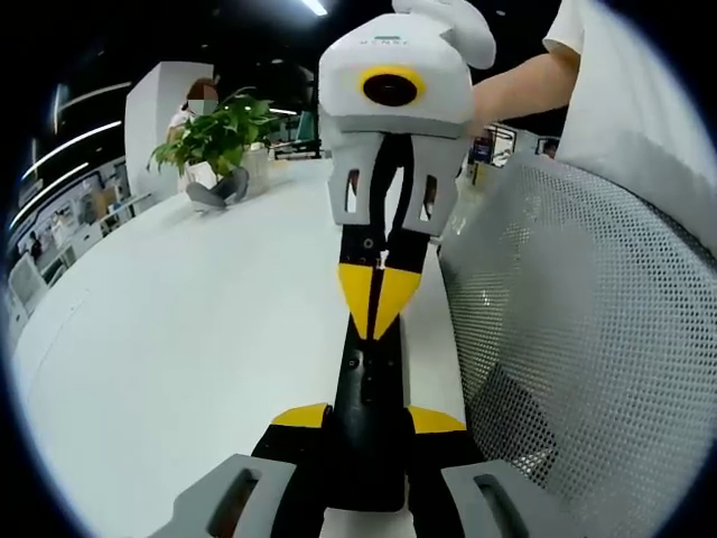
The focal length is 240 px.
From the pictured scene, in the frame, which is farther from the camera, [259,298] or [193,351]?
[259,298]

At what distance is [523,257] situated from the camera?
0.523ft

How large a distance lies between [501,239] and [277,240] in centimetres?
27.5

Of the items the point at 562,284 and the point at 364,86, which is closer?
the point at 364,86

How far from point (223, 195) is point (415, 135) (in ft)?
1.799

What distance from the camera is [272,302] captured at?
201mm

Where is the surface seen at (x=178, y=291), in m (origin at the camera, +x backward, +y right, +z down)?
(-0.205, -0.219, 0.003)

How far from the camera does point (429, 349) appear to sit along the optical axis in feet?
0.536

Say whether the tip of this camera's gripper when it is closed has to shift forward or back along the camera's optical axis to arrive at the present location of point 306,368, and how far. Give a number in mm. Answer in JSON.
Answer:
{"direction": "forward", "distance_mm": 24}

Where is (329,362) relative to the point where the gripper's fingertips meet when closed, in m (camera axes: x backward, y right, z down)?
(-0.029, -0.025, -0.001)

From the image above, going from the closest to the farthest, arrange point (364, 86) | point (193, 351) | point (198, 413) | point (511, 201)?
point (364, 86)
point (198, 413)
point (193, 351)
point (511, 201)

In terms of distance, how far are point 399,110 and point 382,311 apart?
0.365 ft

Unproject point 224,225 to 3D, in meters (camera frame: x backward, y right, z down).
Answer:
(-0.362, -0.267, -0.116)

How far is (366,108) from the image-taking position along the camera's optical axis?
93mm

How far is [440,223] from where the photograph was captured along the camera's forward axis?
0.125m

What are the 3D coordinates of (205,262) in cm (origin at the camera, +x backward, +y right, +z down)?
(-25.7, -21.8, -3.5)

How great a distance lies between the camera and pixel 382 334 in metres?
0.148

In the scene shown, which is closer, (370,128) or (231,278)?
(370,128)

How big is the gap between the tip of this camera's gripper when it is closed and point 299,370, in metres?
0.050

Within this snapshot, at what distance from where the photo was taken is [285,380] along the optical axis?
0.138 metres

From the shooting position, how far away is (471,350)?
0.171m

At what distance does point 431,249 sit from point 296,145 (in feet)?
5.145

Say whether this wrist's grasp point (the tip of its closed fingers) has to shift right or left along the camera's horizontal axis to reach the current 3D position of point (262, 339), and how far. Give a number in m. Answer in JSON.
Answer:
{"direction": "left", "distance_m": 0.080}

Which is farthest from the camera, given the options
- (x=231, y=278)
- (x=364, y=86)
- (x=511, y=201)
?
(x=231, y=278)

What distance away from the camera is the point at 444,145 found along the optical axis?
11.2 centimetres

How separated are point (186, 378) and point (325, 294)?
142mm

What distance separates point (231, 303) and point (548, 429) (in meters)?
0.263
